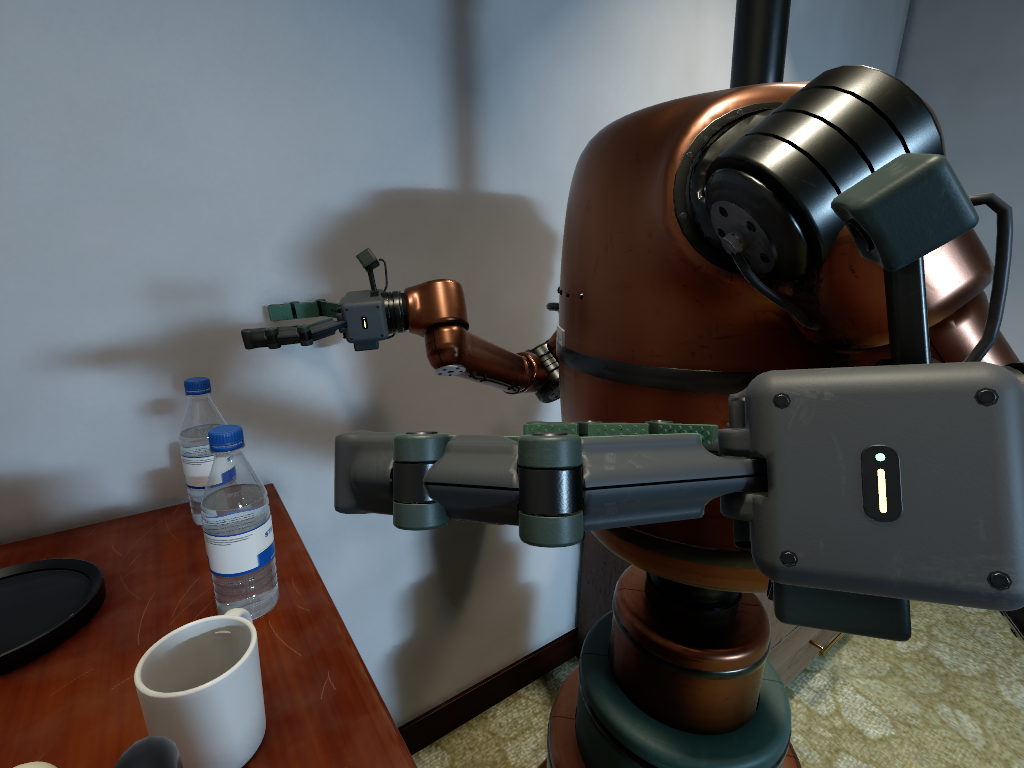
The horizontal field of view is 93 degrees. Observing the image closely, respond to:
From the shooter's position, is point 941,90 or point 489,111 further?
point 941,90

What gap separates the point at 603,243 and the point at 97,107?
2.216ft

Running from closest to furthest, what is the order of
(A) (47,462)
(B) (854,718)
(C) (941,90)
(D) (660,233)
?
(D) (660,233)
(A) (47,462)
(B) (854,718)
(C) (941,90)

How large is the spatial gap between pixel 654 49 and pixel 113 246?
45.73 inches

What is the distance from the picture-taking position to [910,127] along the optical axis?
26.9 centimetres

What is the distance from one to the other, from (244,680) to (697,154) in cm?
53.7

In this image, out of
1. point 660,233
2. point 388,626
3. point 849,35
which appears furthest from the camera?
point 849,35

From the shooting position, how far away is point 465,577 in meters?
1.17

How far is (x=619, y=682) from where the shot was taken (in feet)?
2.26

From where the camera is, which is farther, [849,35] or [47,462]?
[849,35]

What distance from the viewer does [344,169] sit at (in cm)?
80.8

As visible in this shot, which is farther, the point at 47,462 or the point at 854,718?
the point at 854,718

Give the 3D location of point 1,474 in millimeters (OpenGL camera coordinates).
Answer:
(-681, -121, -648)

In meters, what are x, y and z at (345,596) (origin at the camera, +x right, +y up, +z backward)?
(-0.340, -0.433, -0.992)

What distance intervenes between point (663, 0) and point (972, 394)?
4.469 feet

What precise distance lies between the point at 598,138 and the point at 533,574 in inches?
44.23

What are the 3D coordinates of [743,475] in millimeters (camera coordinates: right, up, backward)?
(65, -26, -137)

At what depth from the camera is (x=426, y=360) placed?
3.206ft

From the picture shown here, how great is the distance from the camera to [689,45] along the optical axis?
120.1 centimetres

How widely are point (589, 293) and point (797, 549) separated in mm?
376

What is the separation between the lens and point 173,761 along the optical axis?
0.21 metres

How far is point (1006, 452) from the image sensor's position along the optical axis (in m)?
0.11

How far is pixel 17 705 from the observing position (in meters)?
0.43
